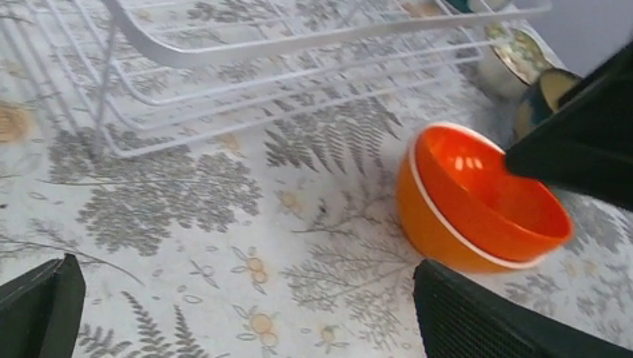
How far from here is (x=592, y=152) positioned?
0.893 ft

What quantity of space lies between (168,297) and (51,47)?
0.182m

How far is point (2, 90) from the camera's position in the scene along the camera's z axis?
31.4 centimetres

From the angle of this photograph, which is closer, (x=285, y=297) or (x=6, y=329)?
(x=6, y=329)

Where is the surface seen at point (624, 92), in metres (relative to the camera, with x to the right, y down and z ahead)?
(0.126, -0.035, 0.252)

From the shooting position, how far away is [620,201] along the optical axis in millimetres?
270

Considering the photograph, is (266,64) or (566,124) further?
(266,64)

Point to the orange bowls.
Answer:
(478,201)

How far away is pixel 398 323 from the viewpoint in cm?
37.0

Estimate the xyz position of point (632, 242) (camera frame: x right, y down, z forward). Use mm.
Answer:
(302, 62, 585)

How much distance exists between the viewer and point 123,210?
311 millimetres

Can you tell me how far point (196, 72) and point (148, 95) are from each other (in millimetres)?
49

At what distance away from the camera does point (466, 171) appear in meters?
0.436

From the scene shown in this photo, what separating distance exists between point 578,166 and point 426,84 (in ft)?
0.978

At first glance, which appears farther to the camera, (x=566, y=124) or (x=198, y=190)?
(x=198, y=190)

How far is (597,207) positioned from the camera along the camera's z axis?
592 millimetres

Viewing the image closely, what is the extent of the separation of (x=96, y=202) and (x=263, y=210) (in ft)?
0.347

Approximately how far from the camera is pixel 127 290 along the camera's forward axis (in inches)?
11.24
